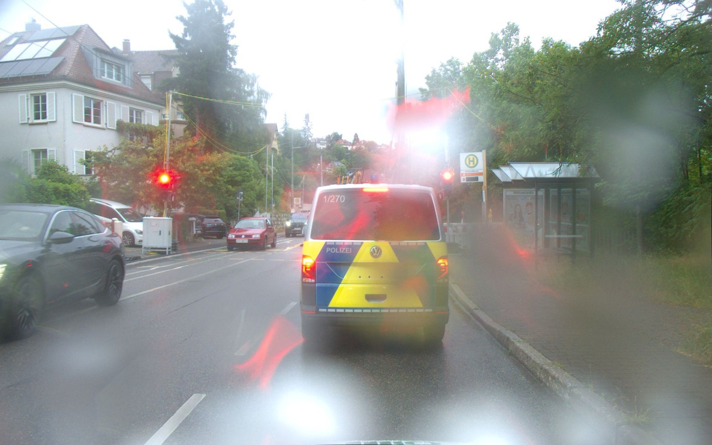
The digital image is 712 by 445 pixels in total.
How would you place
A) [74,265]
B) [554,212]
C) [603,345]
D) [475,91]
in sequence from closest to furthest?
1. [603,345]
2. [74,265]
3. [554,212]
4. [475,91]

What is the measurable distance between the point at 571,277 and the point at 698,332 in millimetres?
6496

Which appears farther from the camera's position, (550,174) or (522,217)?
(522,217)

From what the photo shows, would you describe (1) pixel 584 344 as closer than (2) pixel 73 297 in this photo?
Yes

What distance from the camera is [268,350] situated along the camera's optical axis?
6978 millimetres

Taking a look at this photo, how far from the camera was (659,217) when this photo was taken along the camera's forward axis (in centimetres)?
1892

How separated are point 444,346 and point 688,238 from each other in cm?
1532

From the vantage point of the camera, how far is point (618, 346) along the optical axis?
6601mm

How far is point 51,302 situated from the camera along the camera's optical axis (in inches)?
318

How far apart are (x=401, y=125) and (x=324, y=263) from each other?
171 feet

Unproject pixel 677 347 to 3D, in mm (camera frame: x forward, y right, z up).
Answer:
(6460, 3402, -1323)

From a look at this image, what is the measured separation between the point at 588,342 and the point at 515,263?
11.0 metres

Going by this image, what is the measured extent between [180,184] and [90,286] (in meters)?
19.5

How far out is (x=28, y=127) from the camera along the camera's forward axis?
112ft

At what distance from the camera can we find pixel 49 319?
25.8ft

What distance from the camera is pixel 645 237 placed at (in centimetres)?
1962

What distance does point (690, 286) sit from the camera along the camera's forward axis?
10875 mm

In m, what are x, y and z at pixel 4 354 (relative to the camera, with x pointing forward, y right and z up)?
(6.65, -3.97, -1.44)

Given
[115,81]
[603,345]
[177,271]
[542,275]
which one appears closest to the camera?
[603,345]

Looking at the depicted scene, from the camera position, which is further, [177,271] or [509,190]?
[509,190]

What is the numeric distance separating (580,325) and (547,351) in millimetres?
1838

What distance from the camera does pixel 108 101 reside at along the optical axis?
3683 centimetres

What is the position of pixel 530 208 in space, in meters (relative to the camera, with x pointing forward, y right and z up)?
(19.04, 5.35, 0.31)
